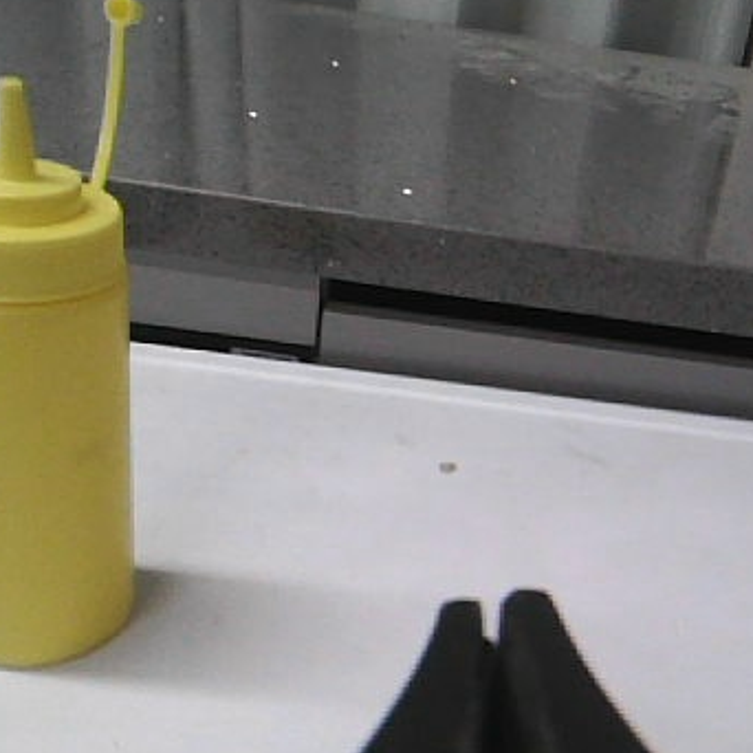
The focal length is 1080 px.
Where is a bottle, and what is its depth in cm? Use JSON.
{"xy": [18, 265], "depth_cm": 30.9}
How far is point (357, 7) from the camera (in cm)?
115.1
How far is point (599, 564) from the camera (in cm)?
48.3
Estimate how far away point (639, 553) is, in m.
0.494
